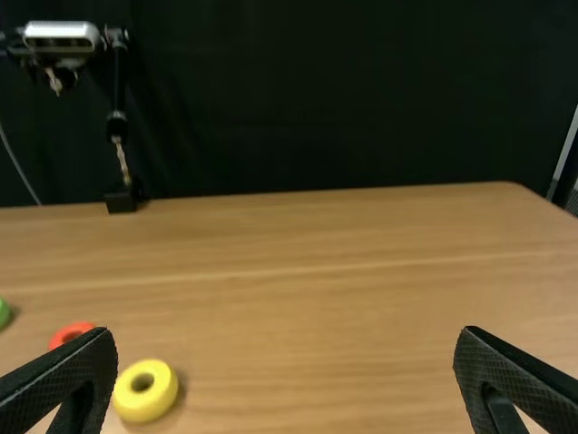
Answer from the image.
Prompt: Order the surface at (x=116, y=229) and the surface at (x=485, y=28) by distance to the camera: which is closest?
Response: the surface at (x=116, y=229)

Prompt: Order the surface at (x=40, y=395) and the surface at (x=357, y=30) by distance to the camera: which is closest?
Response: the surface at (x=40, y=395)

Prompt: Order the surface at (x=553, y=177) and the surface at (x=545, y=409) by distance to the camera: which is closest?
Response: the surface at (x=545, y=409)

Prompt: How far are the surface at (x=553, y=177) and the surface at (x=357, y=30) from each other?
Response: 0.557 m

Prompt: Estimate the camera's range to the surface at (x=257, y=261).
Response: 0.453 m

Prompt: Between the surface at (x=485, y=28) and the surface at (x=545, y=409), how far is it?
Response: 0.764 m

